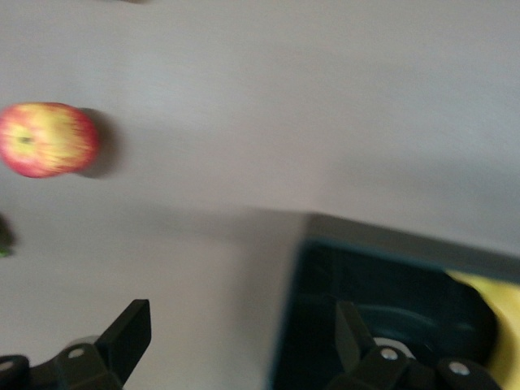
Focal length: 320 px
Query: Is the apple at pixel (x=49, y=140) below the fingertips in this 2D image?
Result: No.
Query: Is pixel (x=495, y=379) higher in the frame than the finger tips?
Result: No.
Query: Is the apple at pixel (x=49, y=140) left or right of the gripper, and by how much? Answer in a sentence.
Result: The lateral move that lines the hand up with the apple at pixel (x=49, y=140) is 17.0 centimeters left.
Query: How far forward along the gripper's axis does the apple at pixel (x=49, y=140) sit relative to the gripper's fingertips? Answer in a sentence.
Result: Along the gripper's pointing direction, the apple at pixel (x=49, y=140) lies ahead of the fingertips by 11.0 centimeters.
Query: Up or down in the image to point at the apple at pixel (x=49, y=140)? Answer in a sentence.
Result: As shown by the wrist cam, the gripper reaches the apple at pixel (x=49, y=140) in aim by moving up.
